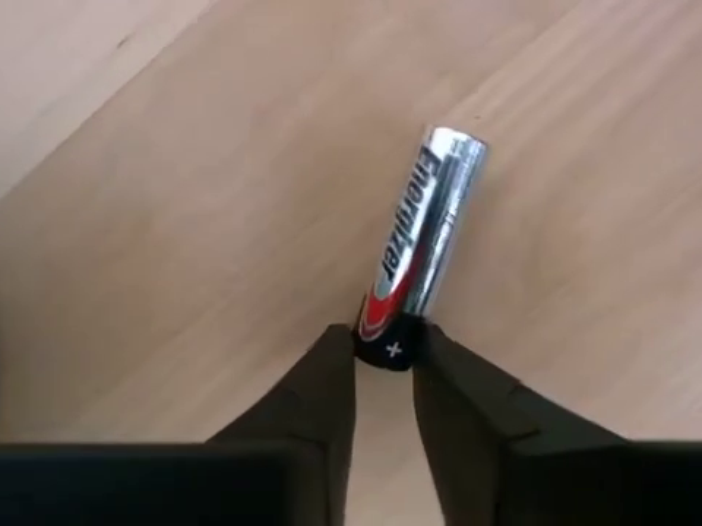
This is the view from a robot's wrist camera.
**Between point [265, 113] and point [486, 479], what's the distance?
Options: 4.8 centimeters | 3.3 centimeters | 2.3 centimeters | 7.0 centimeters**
7.0 centimeters

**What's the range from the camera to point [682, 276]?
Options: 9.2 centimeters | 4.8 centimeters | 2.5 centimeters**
9.2 centimeters

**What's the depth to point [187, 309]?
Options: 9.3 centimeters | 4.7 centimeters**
9.3 centimeters

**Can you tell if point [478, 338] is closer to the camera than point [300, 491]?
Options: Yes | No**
No

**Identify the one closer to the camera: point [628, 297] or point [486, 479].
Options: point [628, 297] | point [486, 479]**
point [486, 479]

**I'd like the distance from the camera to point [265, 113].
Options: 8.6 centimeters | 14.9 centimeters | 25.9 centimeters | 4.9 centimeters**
8.6 centimeters

